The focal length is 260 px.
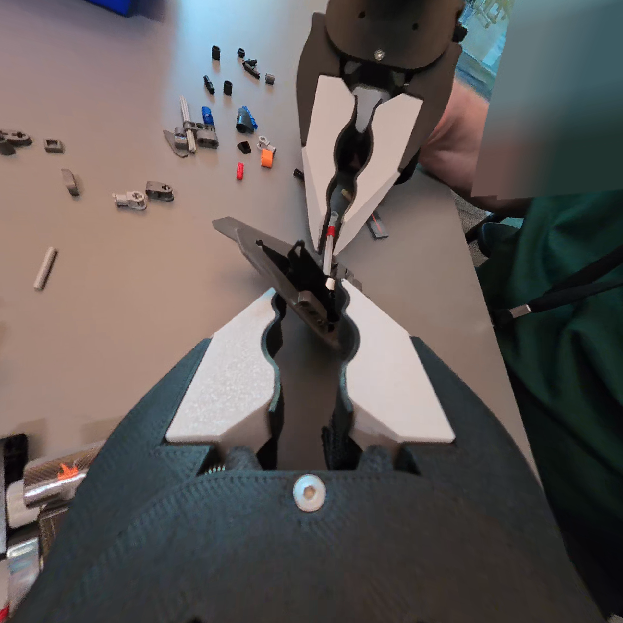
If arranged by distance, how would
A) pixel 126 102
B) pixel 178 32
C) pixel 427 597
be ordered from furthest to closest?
pixel 178 32 → pixel 126 102 → pixel 427 597

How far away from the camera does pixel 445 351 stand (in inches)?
8.46

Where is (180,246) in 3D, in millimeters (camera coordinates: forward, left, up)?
(164, 82, 41)

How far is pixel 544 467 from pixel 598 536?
0.075m

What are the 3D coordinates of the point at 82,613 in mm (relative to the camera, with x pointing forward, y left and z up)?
(37, 32, -43)

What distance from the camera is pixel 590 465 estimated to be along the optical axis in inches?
8.08

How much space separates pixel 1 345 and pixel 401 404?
0.168m

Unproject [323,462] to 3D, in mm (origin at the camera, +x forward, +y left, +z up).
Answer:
(147, -6, -85)

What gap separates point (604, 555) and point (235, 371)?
38.7 cm

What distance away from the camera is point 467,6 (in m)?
2.934

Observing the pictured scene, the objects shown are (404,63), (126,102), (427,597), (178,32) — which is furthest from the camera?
(178,32)

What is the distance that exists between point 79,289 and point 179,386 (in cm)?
10.7

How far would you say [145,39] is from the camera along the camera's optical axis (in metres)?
0.222

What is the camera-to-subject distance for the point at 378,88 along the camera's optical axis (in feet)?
0.547

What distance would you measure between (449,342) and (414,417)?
17.9 centimetres

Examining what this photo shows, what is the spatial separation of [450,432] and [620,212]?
0.977 ft

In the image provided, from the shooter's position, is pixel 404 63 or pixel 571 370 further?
pixel 571 370

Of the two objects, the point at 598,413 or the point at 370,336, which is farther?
the point at 598,413

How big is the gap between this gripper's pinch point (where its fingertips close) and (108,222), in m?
0.125

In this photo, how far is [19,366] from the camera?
0.377 ft

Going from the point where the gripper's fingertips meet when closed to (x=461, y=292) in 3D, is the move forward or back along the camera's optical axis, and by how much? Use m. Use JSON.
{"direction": "forward", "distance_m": 0.101}

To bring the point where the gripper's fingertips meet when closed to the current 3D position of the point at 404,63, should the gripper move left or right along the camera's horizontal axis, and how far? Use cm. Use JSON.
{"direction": "right", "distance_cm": 5.3}

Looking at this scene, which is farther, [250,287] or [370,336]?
[250,287]

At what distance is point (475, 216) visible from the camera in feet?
6.079

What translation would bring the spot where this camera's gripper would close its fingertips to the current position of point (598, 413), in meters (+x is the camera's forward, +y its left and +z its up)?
(0.044, -0.215, -0.092)

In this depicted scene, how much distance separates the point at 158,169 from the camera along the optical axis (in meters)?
0.179

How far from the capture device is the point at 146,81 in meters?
0.205
